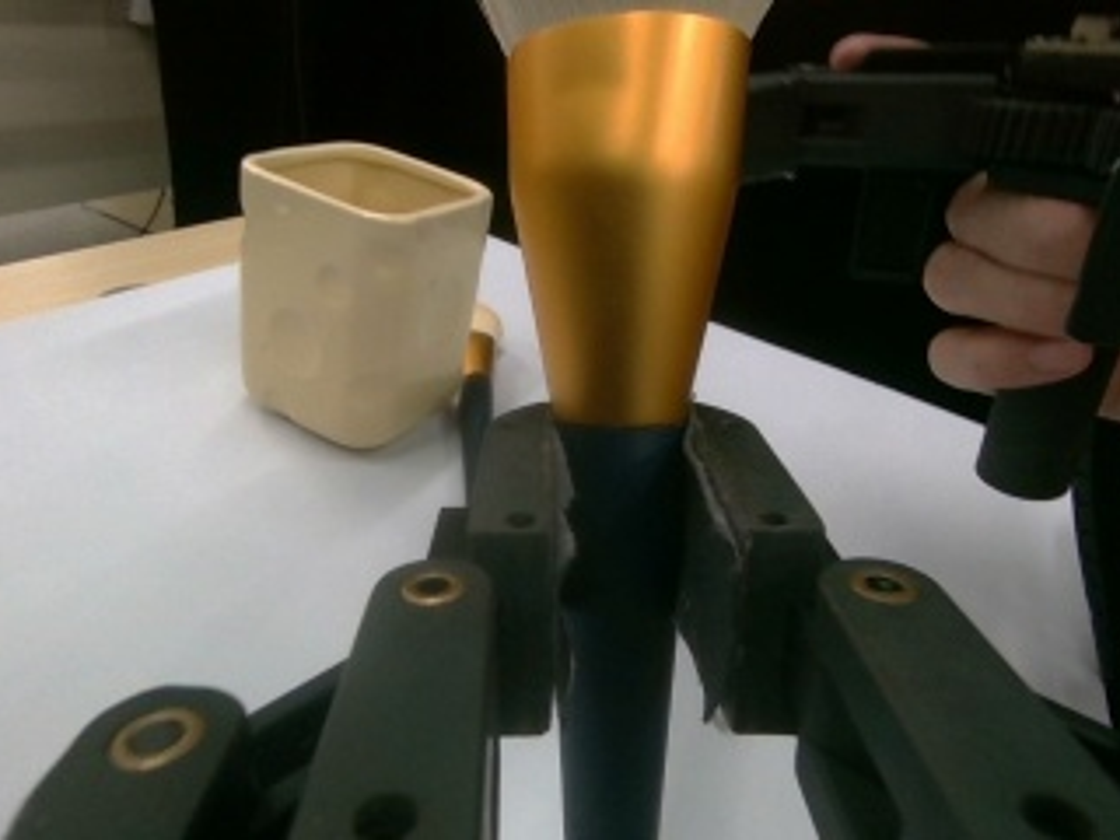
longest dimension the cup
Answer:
At its longest, the cup measures roughly 13.8 centimeters.
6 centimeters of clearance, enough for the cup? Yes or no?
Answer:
no
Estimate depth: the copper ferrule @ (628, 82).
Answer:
Relative to the camera, the copper ferrule @ (628, 82) sits at a depth of 7.3 centimeters.
